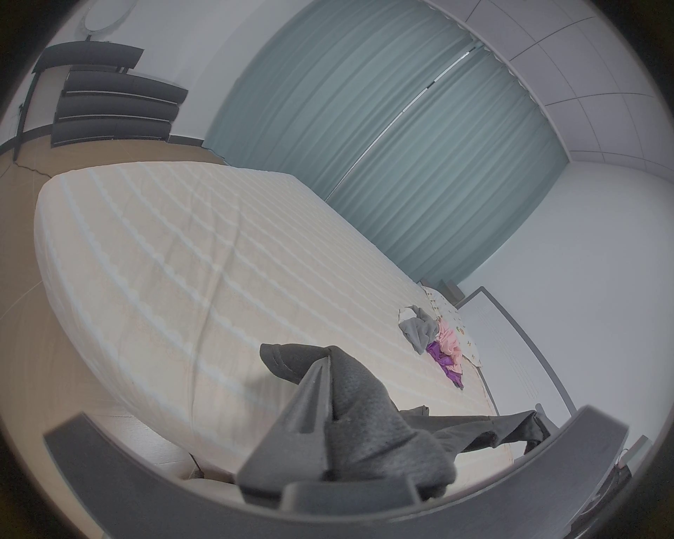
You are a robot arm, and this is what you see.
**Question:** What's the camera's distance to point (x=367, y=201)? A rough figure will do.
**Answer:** About 1.64 m.

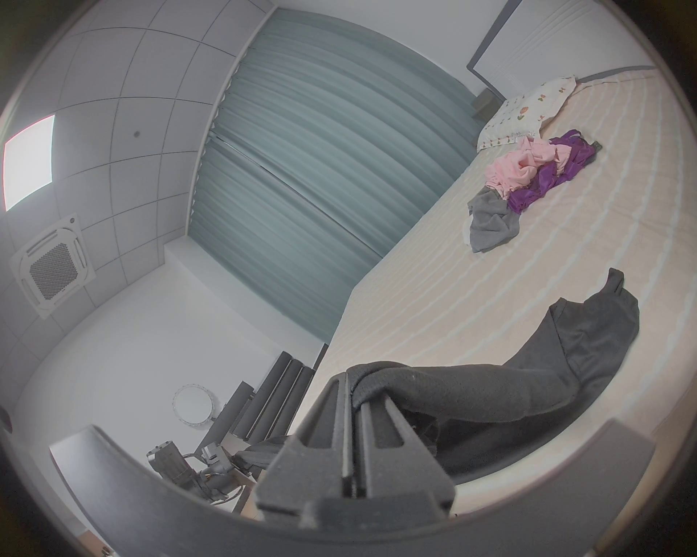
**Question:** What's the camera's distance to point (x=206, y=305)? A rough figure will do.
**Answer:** About 2.30 m.

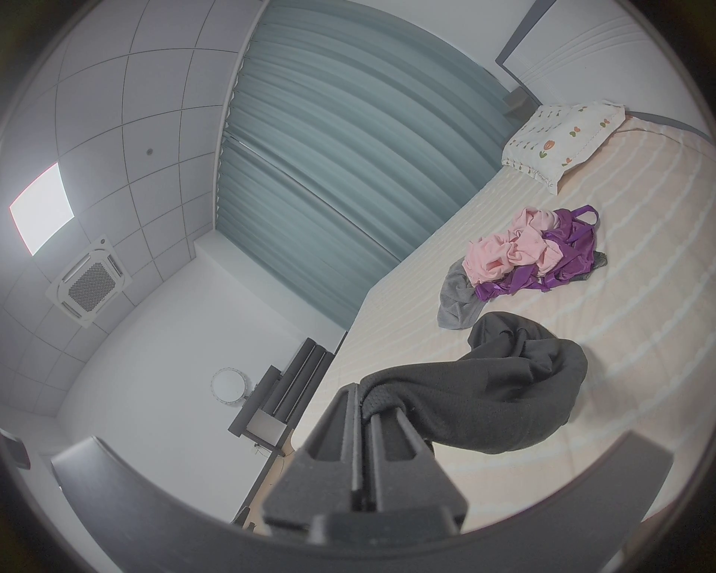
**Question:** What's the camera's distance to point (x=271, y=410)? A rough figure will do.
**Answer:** About 2.02 m.

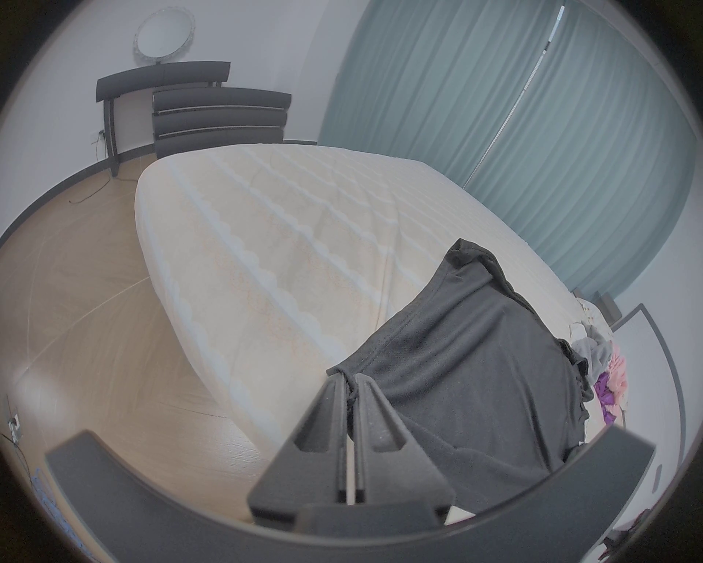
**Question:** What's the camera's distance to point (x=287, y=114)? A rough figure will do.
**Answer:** About 1.43 m.

